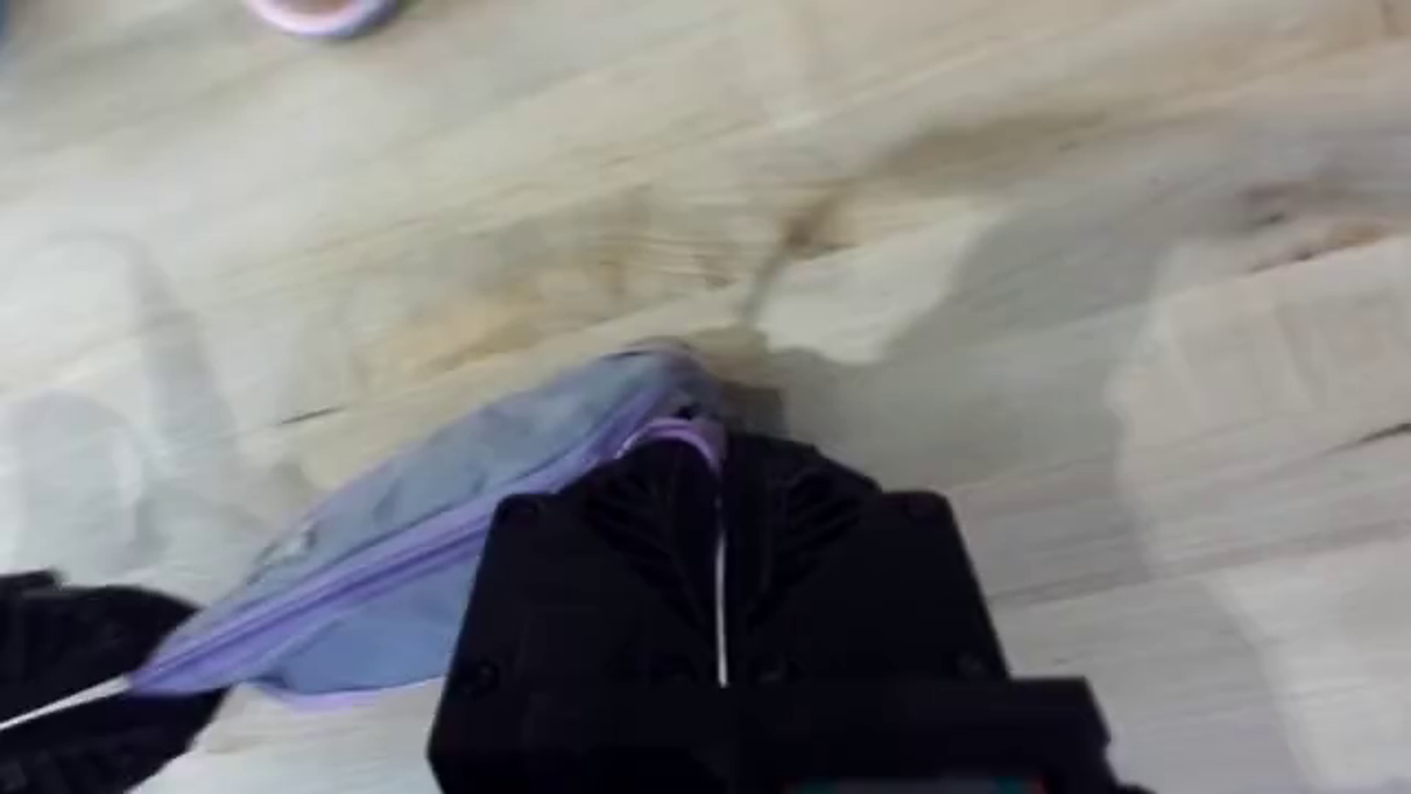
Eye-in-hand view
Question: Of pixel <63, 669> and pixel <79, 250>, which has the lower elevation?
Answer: pixel <79, 250>

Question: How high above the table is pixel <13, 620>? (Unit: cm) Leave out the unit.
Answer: 11.3

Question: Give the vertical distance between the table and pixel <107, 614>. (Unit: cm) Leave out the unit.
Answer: 9.7

